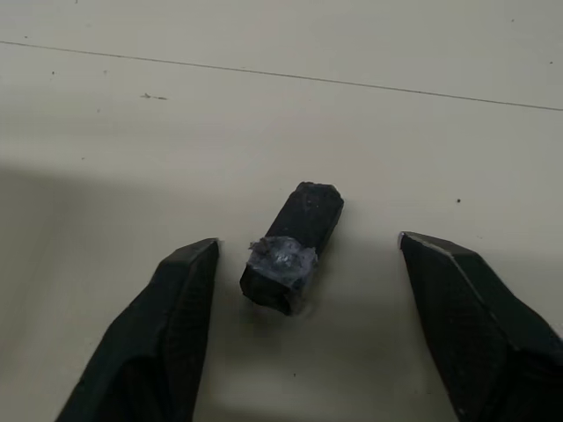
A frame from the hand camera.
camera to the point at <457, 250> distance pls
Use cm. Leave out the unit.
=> 7.7
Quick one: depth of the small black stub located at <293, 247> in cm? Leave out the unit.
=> 8.6
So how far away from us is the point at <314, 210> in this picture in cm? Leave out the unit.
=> 9.2
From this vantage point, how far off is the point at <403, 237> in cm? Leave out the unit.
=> 10.0
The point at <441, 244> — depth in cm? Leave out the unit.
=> 8.3
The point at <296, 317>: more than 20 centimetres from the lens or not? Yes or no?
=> No
